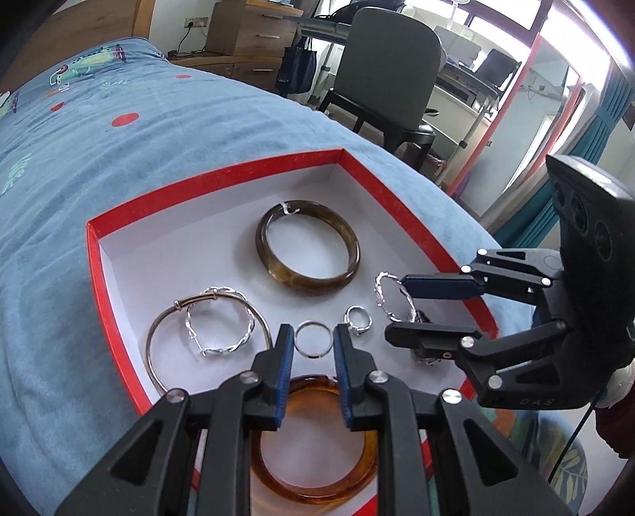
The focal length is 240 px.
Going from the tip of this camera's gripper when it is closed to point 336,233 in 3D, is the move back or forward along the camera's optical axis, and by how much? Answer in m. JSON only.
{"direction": "forward", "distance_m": 0.054}

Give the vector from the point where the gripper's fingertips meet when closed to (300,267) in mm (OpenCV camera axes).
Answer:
(-9, -34, 29)

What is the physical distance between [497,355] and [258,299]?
134 millimetres

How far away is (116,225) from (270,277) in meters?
0.102

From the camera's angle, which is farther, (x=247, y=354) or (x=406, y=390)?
(x=247, y=354)

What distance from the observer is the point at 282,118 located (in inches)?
11.14

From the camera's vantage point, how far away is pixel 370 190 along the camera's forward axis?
0.189 meters

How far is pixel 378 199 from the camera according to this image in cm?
18.8

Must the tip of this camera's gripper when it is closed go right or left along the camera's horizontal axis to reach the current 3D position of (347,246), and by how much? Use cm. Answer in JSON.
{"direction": "right", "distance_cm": 2.5}

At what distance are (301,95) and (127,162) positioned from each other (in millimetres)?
1660

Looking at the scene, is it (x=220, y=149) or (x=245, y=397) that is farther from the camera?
(x=220, y=149)

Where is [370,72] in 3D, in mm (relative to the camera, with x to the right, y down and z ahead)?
(210, -721, 668)

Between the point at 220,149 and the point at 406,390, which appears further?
the point at 220,149

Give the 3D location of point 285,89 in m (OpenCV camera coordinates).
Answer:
(-0.185, -1.135, 1.248)

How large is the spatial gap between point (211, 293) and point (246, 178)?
0.081 metres

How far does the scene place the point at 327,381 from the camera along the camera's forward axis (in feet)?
0.386

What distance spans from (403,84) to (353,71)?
8.61 inches

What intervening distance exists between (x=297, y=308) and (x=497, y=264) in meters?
0.147

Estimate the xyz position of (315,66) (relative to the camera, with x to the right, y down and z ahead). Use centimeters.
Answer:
(1.1, -133.1, 121.5)

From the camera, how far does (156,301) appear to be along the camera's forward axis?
0.118 m

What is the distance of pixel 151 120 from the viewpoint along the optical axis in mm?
219

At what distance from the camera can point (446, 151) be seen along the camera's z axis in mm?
1136

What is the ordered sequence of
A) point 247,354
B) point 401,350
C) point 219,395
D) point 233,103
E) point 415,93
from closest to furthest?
point 219,395, point 247,354, point 401,350, point 233,103, point 415,93

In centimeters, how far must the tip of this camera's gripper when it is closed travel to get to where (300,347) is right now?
1.3

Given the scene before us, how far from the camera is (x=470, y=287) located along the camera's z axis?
13.5cm

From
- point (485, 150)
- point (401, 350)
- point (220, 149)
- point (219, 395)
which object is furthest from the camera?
point (485, 150)

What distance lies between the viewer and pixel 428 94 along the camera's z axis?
2.037ft
